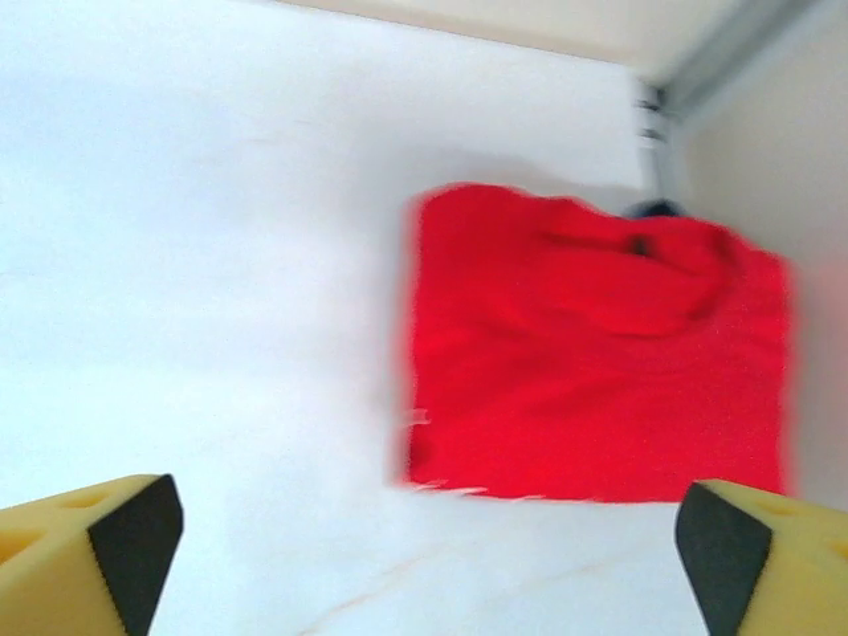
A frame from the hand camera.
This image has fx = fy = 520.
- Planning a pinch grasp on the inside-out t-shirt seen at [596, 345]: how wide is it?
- about 16.8 centimetres
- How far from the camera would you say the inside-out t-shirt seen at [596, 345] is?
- about 29.0 centimetres
